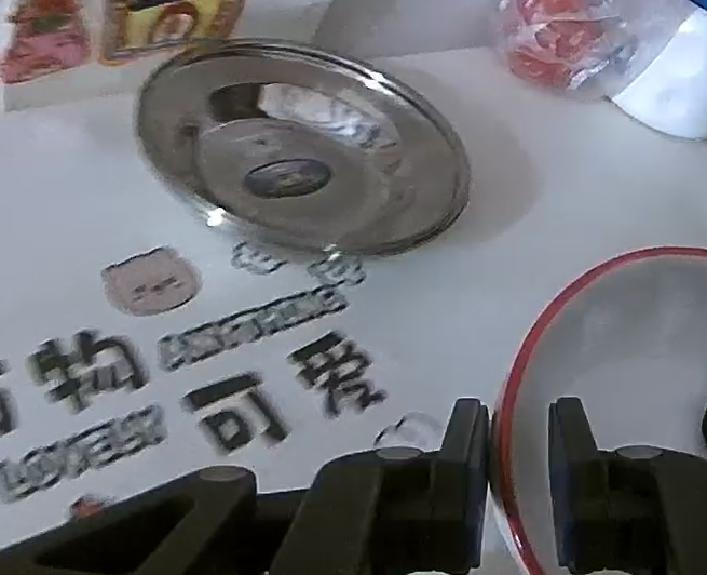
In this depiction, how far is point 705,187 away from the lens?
508mm

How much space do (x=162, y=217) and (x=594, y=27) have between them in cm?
30.9

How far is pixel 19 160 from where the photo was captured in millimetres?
354

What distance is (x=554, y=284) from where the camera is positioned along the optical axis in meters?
0.40

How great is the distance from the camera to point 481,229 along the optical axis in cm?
41.5

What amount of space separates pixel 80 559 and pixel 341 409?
23.3cm

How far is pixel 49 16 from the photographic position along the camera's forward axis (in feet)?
1.15

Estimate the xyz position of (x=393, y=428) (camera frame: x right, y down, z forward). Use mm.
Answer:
(15, 55, 312)

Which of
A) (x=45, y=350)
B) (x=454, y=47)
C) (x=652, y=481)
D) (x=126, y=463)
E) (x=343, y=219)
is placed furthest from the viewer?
(x=454, y=47)

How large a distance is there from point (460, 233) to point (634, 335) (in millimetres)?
246

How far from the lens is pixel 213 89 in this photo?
0.39 meters

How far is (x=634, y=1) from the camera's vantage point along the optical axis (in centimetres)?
46.3

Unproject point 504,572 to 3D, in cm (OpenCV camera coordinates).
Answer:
(5.1, 10.3, 27.5)

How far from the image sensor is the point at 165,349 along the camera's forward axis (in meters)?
0.31

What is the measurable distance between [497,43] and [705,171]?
0.17 metres

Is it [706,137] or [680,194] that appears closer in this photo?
[680,194]

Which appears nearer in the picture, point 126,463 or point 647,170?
point 126,463

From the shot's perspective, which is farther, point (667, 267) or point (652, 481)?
point (667, 267)

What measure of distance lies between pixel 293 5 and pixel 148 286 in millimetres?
194

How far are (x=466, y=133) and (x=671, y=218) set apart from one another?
13.9 cm

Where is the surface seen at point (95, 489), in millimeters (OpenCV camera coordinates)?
(-90, 68, 259)

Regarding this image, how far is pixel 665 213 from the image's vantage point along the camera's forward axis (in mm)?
475

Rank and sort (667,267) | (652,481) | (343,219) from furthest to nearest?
(343,219), (667,267), (652,481)
